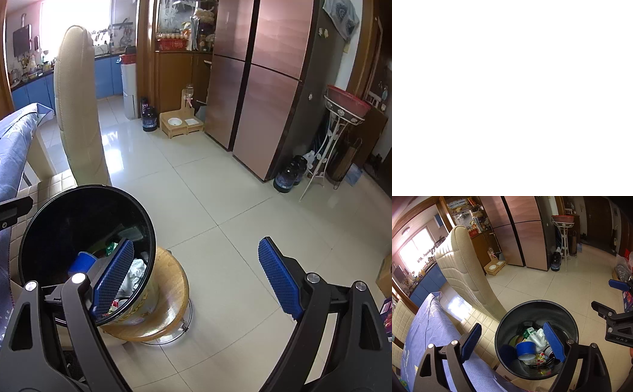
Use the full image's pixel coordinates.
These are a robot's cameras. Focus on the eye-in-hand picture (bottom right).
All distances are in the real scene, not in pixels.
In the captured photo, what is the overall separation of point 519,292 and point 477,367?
1.132 meters

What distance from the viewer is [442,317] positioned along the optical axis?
28.1 cm

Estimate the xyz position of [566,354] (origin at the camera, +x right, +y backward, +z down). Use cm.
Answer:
(4.5, -5.7, 4.6)

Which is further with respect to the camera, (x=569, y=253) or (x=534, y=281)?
(x=569, y=253)

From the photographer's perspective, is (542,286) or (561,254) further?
(561,254)

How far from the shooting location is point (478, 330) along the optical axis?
96 millimetres

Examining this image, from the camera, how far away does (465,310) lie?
1399 millimetres

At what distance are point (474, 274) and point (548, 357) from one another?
41.9 cm

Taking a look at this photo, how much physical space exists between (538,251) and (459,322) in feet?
4.141

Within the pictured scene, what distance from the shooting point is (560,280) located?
1164mm

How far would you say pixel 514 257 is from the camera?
4.915ft

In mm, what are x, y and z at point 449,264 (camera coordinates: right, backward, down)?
(-251, -288, -135)

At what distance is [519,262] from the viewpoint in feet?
5.016

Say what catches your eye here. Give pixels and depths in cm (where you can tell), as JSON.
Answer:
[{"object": "white wrapper", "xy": [536, 337], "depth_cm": 34.6}, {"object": "white plant stand", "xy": [563, 241]}, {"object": "blue cloth", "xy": [434, 329]}, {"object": "wooden pet bowl stand", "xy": [496, 266], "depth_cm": 166.3}, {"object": "cream padded chair", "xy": [464, 268], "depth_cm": 19.9}, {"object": "small bottle", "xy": [548, 351], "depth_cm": 31.8}]

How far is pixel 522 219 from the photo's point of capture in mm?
835

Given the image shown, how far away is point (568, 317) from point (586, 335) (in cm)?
80.6

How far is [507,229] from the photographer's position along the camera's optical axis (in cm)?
108.0

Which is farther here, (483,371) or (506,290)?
(506,290)
